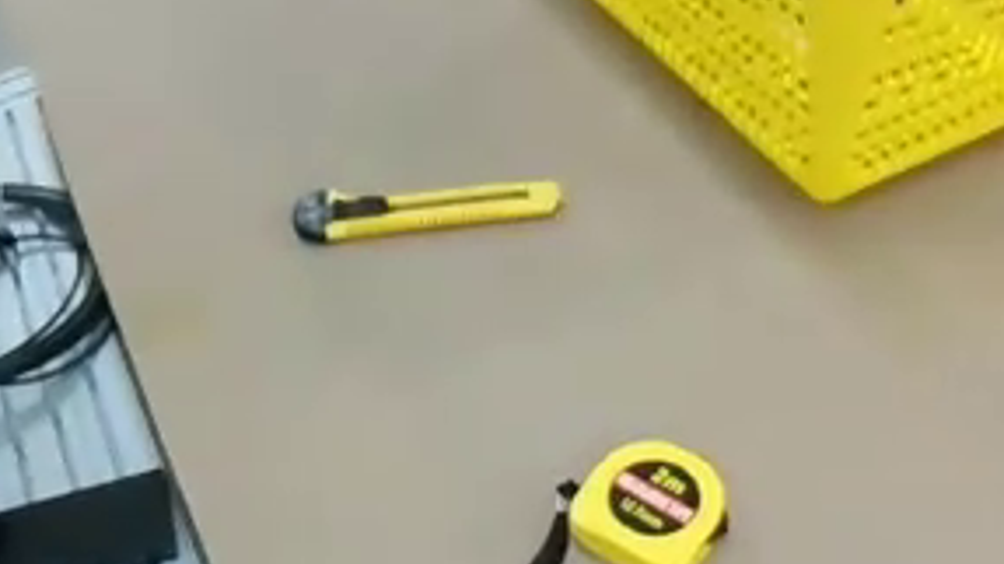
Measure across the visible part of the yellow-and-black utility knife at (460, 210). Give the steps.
Physical size ≈ 14.5 cm
Endpoints: (291, 219), (560, 206)
Size in pixels = sqrt((560 - 291)^2 + (219 - 206)^2) = 269 px
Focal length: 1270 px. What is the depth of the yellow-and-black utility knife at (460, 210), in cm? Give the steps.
Distance from the camera = focal length * physical size / size in pixels = 1270 * 14.5 / 269 = 68.5 cm
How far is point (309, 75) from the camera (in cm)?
78.2
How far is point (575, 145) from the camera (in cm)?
71.2
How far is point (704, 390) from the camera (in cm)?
59.0
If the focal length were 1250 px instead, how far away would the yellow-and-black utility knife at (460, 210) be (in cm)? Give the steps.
Distance from the camera = focal length * physical size / size in pixels = 1250 * 14.5 / 269 = 67.4 cm
